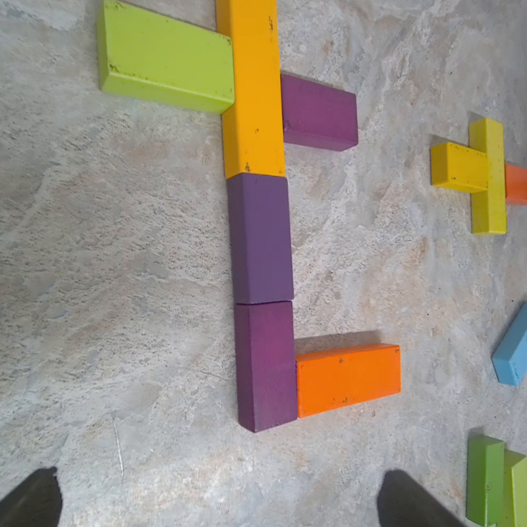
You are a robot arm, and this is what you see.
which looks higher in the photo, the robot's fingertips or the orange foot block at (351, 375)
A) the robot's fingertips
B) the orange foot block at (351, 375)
B
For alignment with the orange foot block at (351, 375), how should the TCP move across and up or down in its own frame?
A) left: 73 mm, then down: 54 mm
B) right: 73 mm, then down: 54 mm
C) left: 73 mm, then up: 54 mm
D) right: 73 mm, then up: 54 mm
B
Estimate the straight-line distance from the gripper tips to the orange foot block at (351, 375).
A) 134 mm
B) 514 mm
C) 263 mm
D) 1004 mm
A
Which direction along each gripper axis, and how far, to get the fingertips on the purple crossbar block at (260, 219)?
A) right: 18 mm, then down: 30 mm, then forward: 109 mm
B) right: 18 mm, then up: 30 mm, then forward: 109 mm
B
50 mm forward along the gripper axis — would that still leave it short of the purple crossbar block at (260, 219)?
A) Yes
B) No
A
